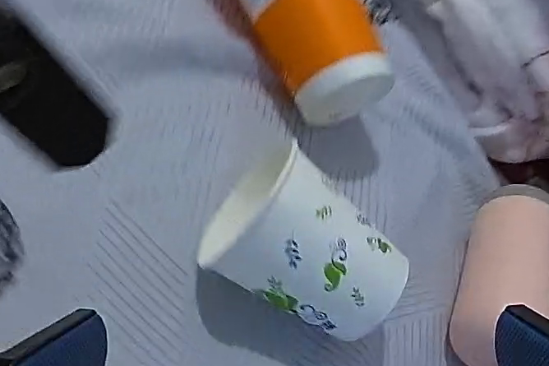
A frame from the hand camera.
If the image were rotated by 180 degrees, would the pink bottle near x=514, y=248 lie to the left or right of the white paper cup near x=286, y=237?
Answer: Left
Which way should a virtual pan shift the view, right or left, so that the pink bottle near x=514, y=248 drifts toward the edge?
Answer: Left
